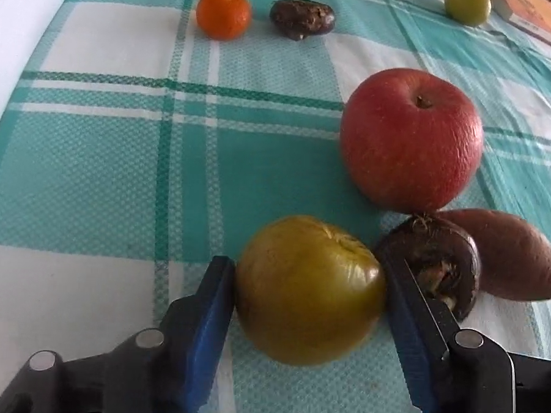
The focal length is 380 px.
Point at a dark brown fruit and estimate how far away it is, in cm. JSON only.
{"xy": [441, 256], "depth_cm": 13.4}
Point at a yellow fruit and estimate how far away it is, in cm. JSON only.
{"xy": [309, 284], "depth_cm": 9.7}
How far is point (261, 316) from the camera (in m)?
0.100
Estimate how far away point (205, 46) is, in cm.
21.1
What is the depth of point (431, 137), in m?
0.140
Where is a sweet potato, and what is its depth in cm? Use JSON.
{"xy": [523, 267], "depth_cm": 14.6}
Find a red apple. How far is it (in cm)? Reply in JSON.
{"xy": [411, 135], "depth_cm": 14.0}
